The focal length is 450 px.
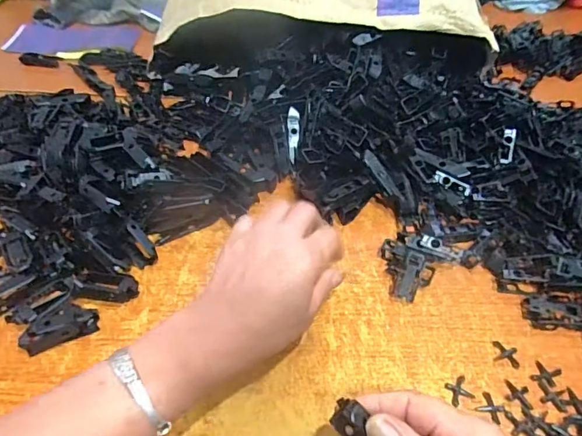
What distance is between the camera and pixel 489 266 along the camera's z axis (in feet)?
1.354

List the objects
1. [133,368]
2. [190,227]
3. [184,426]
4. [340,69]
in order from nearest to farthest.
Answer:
[133,368]
[184,426]
[190,227]
[340,69]

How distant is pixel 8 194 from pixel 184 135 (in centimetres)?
20.5

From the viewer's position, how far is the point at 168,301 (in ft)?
1.274

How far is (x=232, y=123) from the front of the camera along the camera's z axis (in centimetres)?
55.8

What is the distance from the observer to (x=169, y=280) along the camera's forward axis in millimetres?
406

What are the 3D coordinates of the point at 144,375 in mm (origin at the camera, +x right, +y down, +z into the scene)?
(-83, 90, 258)

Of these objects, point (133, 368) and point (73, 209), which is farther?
point (73, 209)

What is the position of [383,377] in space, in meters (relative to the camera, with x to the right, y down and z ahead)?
(0.069, 0.119, 0.338)

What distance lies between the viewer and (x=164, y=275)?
408 mm

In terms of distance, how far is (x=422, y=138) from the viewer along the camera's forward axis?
1.661ft

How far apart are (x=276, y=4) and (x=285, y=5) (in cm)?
1.1

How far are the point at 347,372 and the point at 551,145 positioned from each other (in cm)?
31.6

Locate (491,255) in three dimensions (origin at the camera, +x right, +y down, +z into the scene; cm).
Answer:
(18.4, 3.4, 41.5)

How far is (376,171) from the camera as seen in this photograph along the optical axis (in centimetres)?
46.5

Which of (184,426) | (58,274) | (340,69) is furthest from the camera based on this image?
(340,69)

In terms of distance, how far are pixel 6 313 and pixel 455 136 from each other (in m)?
0.459

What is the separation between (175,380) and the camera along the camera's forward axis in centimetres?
26.1

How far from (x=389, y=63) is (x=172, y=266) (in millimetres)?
370

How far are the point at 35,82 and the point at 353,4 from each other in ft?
1.516

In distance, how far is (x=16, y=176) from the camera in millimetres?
451

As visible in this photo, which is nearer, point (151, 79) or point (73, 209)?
point (73, 209)
